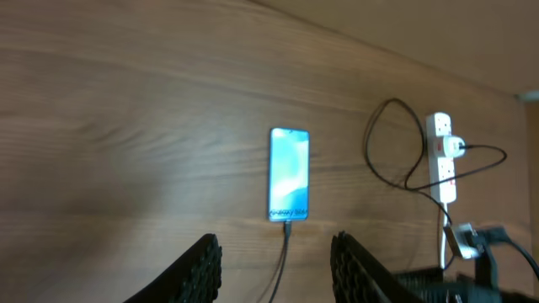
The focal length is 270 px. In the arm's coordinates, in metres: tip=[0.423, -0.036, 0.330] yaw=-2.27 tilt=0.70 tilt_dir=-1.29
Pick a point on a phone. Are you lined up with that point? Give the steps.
Phone: at (289, 144)
Spot straight below the gripper: (169, 197)
Gap right in the picture ≈ 0.191 m
Gap up in the picture ≈ 0.090 m
Picture right, in the arm's axes = (cos(yaw), sin(yaw)) = (cos(-2.27), sin(-2.27)) = (-0.644, -0.765)
Picture up, in the arm's axes = (-sin(yaw), cos(yaw)) = (0.765, -0.644)
Move = gap right × picture right + gap up × picture up = 0.191 × (-0.644, -0.765) + 0.090 × (0.765, -0.644) = (-0.054, -0.204) m
New position = tip + move = (0.423, -0.036) + (-0.054, -0.204) = (0.369, -0.240) m
Distance to move = √((-0.054)² + (-0.204)²) = 0.211 m
Lined up (within 0.02 m)? 0.211 ≥ 0.02, so no
